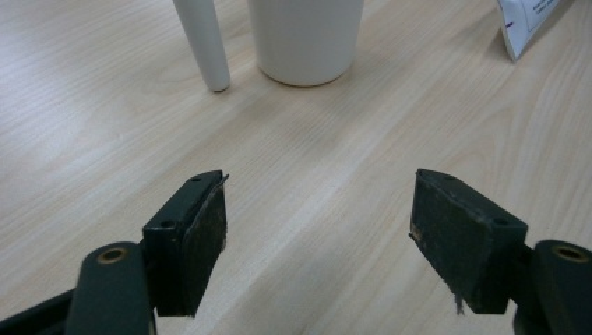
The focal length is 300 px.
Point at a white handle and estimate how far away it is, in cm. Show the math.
Location: (210, 55)
Endpoints: (191, 47), (221, 37)
Span in pixels = √((221 - 191)² + (47 - 37)²) = 32 px
True span ≈ 1.8 cm
Distance from the camera = focal length × true span / span in pixels = 300 × 1.8 / 32 = 16.9 cm
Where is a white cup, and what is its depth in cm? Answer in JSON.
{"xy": [305, 30], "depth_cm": 17.2}
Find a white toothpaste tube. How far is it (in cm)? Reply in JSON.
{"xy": [527, 17], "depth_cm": 21.1}
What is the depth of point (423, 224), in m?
0.093
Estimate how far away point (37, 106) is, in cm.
20.2
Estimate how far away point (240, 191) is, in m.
0.161
